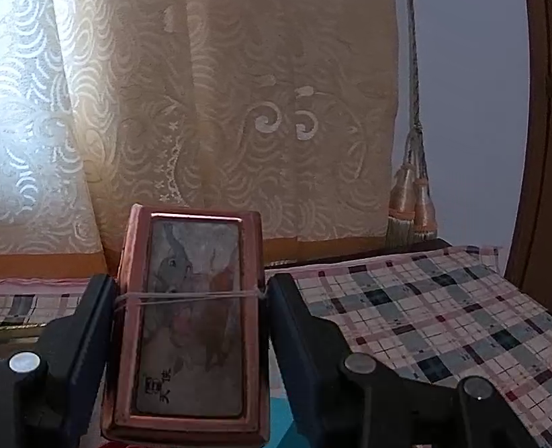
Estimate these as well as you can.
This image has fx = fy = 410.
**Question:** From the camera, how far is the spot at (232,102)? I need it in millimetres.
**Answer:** 357 millimetres

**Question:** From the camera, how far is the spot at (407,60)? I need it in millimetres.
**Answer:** 463 millimetres

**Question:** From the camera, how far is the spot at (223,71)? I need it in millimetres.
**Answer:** 343 millimetres

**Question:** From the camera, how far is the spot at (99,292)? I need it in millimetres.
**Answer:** 104 millimetres

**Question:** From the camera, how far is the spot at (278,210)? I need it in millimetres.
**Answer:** 418 millimetres

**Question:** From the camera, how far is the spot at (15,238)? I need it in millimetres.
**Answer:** 352 millimetres

